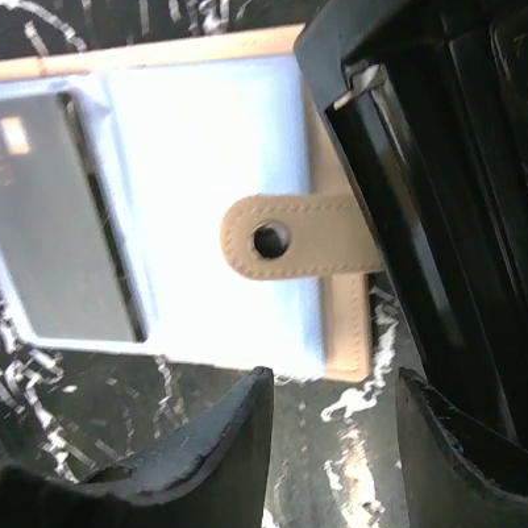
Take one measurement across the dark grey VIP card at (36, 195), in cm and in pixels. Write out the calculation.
True size ≈ 8.4 cm
Opposite edges: (1, 100), (91, 340)
Size in pixels = √((91 - 1)² + (340 - 100)²) = 256 px
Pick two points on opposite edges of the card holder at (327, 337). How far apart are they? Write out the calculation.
True size ≈ 10.2 cm
Opposite edges: (134, 46), (171, 359)
Size in pixels = √((171 - 134)² + (359 - 46)²) = 315 px
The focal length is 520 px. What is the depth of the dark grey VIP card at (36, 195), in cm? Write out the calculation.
Depth = focal length × true size / size in pixels = 520 × 8.4 / 256 = 17.1 cm
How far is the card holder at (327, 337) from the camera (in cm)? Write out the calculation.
Depth = focal length × true size / size in pixels = 520 × 10.2 / 315 = 16.8 cm
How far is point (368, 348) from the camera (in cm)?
16.7
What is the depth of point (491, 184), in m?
0.117
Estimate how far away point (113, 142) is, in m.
0.155
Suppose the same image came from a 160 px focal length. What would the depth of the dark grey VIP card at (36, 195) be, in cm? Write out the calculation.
Depth = focal length × true size / size in pixels = 160 × 8.4 / 256 = 5.2 cm
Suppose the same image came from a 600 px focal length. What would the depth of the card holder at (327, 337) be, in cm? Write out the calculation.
Depth = focal length × true size / size in pixels = 600 × 10.2 / 315 = 19.4 cm
